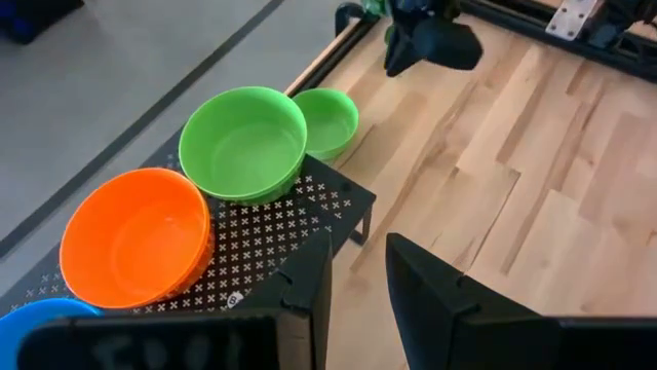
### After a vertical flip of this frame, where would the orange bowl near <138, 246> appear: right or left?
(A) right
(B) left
(B) left

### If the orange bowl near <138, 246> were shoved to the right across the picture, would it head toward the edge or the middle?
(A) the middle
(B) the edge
(A) the middle

